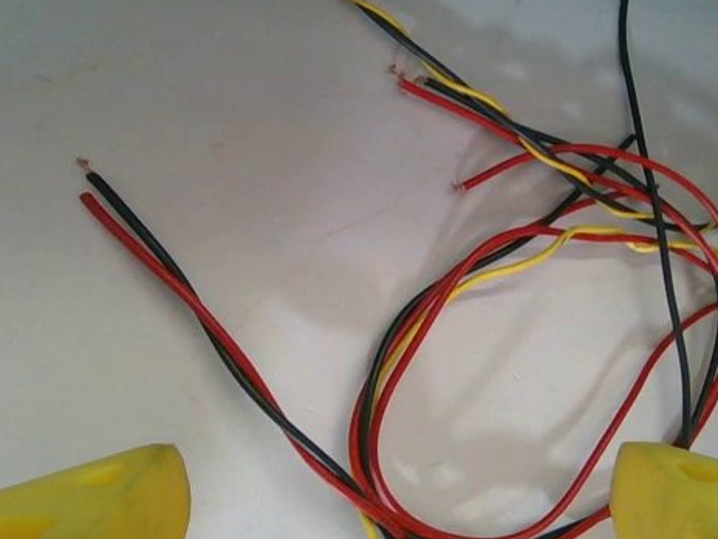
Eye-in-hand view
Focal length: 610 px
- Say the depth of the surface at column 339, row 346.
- 20.5 centimetres.
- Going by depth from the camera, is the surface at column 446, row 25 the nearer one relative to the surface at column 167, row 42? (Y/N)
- N.
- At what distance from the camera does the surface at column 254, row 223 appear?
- 19.7 centimetres.
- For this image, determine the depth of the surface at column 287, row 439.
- 19.7 centimetres.
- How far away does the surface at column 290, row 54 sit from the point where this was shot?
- 20.4 centimetres.
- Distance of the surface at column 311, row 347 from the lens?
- 20.2 centimetres.
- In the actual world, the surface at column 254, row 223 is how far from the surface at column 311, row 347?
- 4.4 centimetres.
